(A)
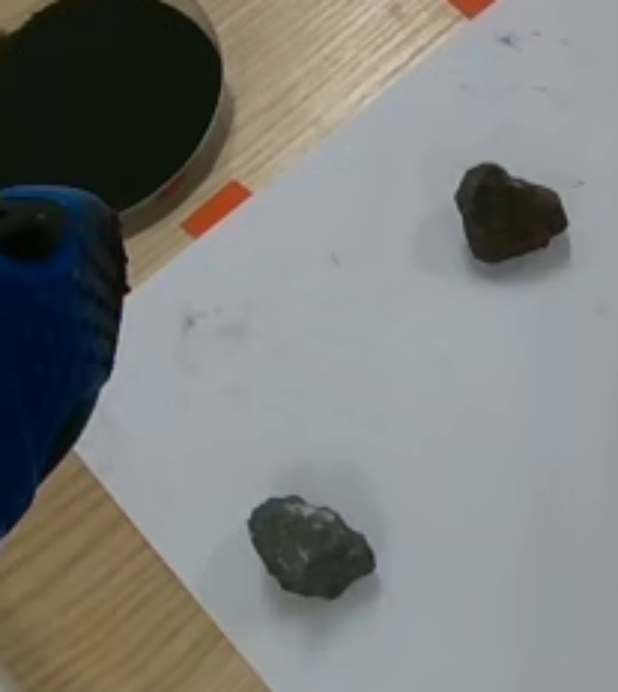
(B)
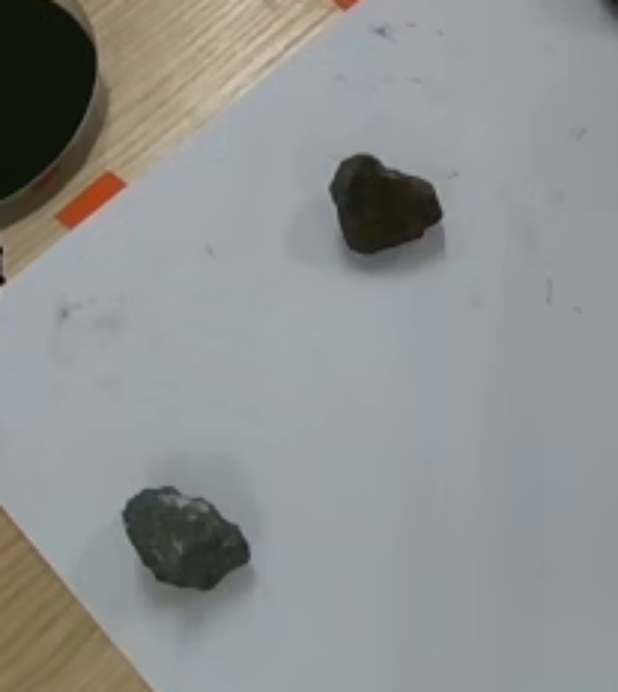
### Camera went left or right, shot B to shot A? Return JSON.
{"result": "left"}

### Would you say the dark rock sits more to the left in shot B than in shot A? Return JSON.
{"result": "yes"}

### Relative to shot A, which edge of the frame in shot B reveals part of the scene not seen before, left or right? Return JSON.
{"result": "right"}

